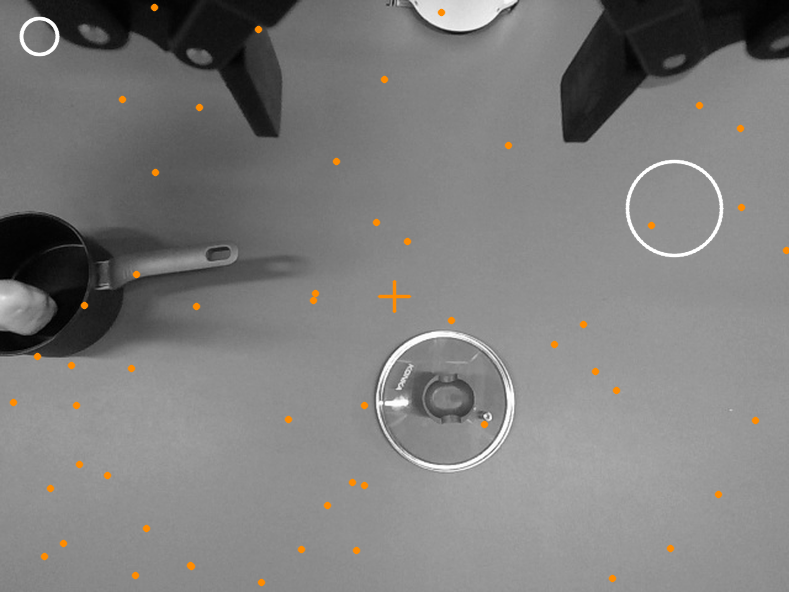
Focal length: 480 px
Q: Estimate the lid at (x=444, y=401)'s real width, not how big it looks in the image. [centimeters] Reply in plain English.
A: The breadth of the lid at (x=444, y=401) is about 17cm.
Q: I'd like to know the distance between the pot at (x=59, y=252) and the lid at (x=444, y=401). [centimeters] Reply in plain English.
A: The direct distance between the pot at (x=59, y=252) and the lid at (x=444, y=401) works out to 54cm.
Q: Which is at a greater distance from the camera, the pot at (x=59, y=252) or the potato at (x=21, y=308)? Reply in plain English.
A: Between the potato at (x=21, y=308) and the pot at (x=59, y=252), the one that lies farther from the camera is the pot.
